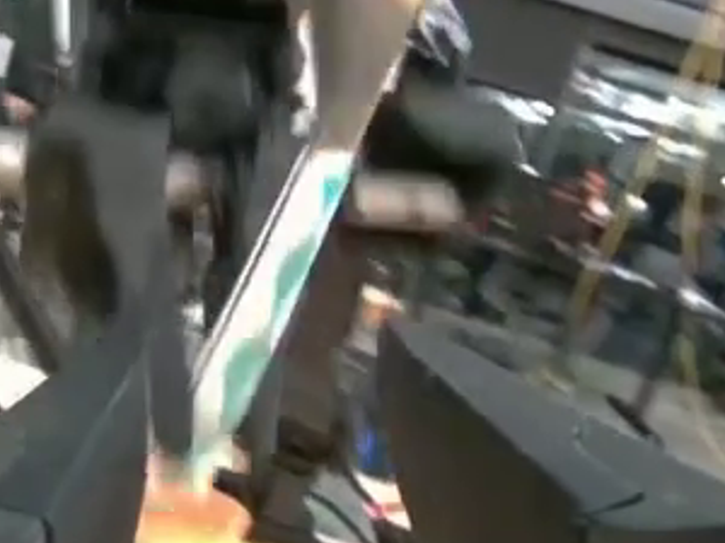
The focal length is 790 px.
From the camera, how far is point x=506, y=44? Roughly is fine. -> Its depth is about 4.2 metres.
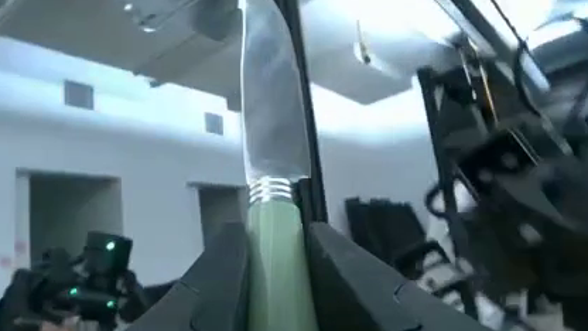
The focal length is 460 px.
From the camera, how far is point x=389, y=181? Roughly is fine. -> Its depth is about 4.1 metres.
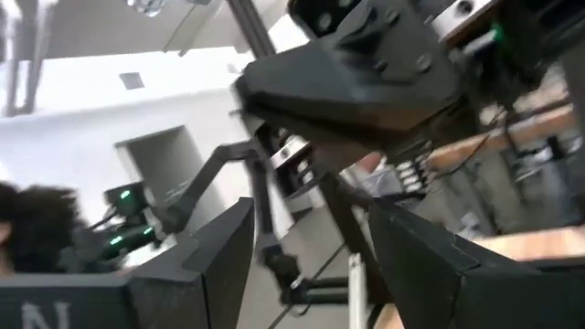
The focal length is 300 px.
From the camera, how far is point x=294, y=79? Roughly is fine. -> Its depth is about 0.1 metres.
